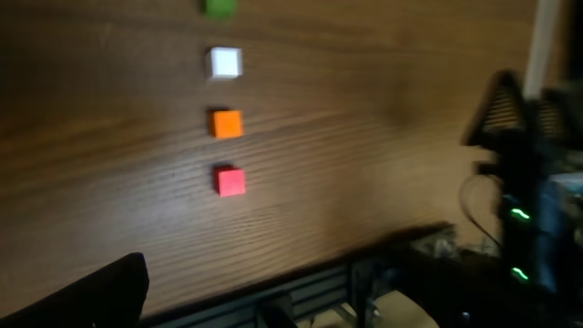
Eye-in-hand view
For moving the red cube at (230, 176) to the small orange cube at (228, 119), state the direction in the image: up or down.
Up
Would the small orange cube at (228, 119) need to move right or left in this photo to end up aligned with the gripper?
Right
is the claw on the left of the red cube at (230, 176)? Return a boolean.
False
